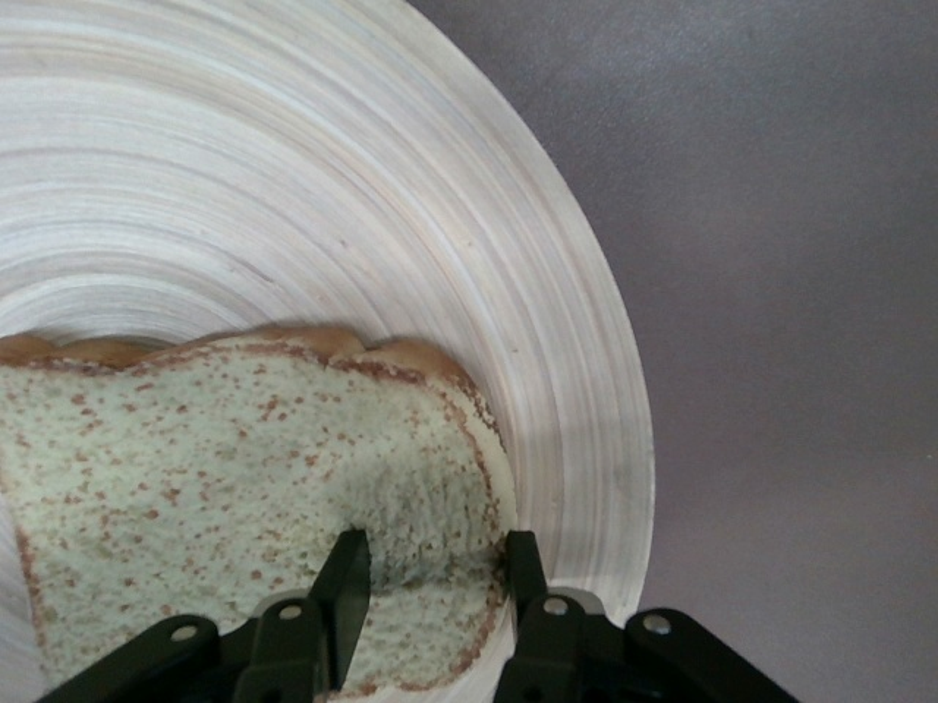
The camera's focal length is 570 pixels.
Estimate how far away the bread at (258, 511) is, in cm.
15.5
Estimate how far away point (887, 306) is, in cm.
18.1
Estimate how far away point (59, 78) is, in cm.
13.2
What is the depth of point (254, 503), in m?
0.154
